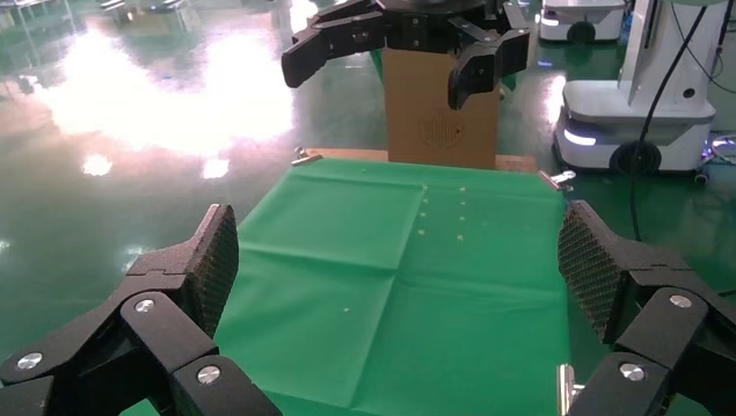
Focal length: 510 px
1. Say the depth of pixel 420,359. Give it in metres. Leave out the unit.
0.721
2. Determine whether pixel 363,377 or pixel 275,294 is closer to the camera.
pixel 363,377
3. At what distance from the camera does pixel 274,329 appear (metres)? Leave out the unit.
0.755
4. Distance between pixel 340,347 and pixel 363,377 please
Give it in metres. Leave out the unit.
0.060
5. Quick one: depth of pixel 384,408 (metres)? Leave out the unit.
0.655
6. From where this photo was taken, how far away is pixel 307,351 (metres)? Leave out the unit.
0.726
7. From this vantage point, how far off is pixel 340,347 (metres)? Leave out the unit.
0.733
